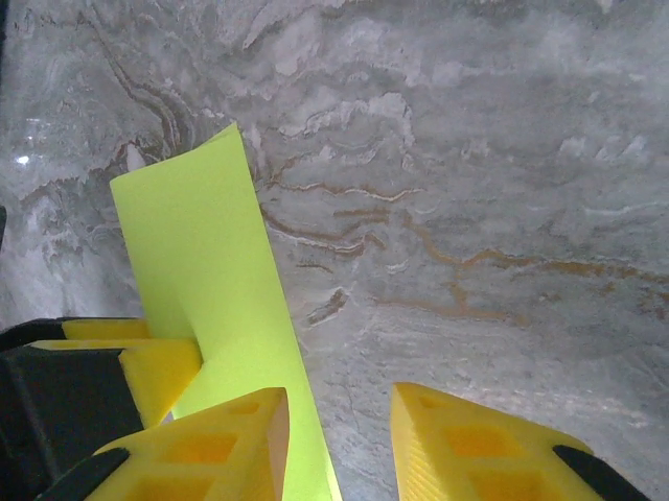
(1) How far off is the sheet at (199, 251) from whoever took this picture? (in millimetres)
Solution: 193 mm
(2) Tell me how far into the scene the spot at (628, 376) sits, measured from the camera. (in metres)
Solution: 0.094 m
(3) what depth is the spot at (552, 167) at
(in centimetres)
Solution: 9.5 cm
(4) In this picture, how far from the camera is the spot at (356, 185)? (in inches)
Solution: 5.2 in
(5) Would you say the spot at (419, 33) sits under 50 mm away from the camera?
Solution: No
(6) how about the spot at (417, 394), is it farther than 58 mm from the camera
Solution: Yes
